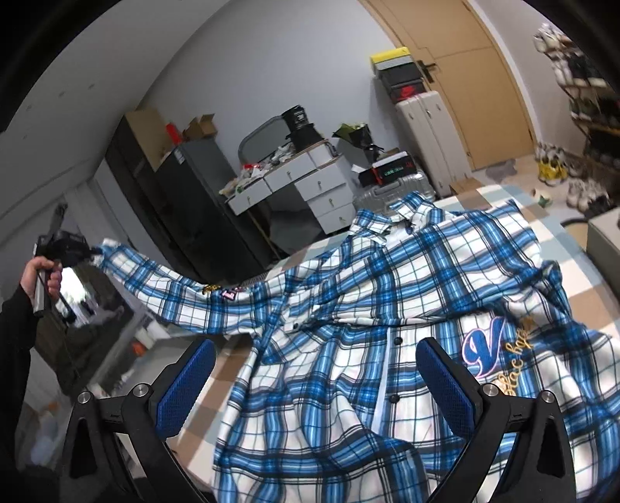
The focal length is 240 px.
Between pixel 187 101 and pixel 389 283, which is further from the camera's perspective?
pixel 187 101

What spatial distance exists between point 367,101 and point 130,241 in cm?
307.7

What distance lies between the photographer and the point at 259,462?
0.721ft

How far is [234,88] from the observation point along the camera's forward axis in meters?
1.60

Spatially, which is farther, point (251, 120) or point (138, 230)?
point (138, 230)

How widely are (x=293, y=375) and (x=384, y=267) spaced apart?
22.3cm

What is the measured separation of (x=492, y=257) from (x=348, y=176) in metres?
1.44

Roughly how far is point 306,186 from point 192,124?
1336 millimetres

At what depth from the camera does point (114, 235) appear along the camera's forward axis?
217.8cm

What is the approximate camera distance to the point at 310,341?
14.49 inches

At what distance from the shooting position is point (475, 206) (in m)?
0.43

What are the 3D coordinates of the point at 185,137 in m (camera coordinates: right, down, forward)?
(-1.264, -1.261, 1.797)

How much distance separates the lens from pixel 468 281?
26.7cm

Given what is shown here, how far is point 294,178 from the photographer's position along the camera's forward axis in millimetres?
1583

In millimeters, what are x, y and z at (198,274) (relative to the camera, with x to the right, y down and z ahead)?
(-1309, 71, 2428)

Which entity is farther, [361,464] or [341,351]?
[341,351]

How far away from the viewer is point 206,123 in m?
1.77

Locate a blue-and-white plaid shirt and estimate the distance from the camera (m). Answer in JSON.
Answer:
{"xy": [388, 329], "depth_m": 0.311}
